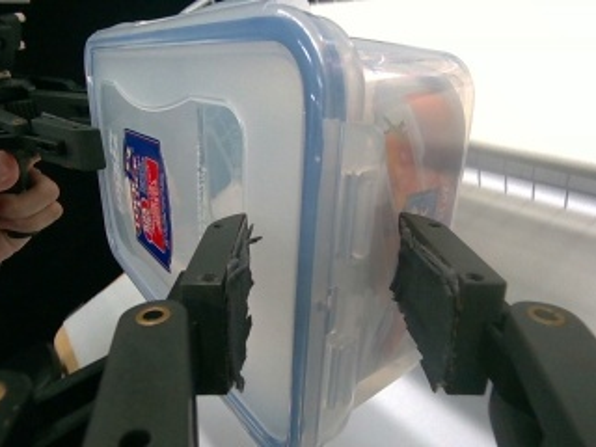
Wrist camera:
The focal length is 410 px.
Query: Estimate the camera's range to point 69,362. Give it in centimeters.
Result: 47.6 cm
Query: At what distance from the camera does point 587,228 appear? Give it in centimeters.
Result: 32.3 cm
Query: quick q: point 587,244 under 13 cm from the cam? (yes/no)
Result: no
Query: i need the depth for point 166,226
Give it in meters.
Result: 0.192 m
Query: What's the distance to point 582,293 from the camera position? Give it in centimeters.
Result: 29.1 cm
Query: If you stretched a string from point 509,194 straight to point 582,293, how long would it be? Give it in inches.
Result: 4.5 in
